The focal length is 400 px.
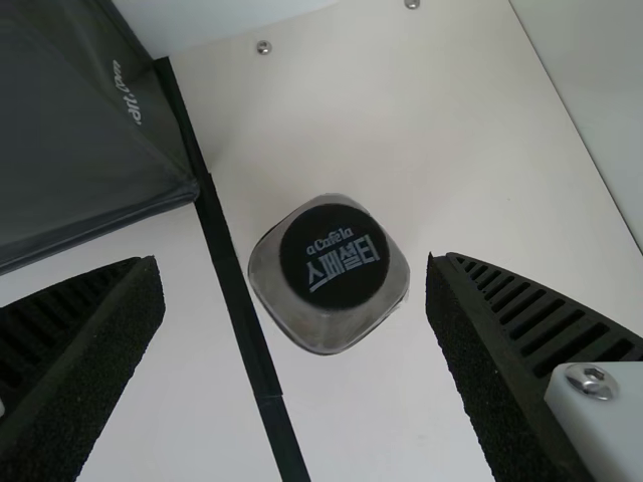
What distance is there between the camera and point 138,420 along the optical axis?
0.912ft

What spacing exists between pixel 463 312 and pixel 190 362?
24.7cm

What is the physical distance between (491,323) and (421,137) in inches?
10.59

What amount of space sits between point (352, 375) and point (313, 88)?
0.765 ft

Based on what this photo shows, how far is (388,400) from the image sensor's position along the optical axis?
0.28 m

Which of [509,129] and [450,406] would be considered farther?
[509,129]

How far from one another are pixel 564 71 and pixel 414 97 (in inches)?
4.98

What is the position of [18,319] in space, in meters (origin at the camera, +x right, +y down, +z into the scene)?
(-0.063, 0.016, 0.080)

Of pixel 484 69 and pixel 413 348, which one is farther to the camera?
pixel 484 69

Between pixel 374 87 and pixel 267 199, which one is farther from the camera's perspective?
pixel 374 87

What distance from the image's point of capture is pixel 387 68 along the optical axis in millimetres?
339

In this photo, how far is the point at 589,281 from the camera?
306 millimetres

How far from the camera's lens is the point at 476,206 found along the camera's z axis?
0.32m

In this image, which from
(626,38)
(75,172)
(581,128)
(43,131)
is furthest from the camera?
(581,128)

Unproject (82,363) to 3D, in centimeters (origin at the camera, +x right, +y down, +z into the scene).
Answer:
(-4.6, 2.3, 7.4)

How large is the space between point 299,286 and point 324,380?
174mm

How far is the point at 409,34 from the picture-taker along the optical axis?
13.64 inches

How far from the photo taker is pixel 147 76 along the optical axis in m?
0.32

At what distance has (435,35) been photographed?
1.138 feet

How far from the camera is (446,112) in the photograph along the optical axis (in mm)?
332

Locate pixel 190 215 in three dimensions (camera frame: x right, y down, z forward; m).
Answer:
(-0.104, -0.020, 0.309)

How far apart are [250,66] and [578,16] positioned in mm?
260

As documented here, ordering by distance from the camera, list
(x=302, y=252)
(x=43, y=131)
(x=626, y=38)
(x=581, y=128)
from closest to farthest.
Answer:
(x=302, y=252) < (x=43, y=131) < (x=626, y=38) < (x=581, y=128)
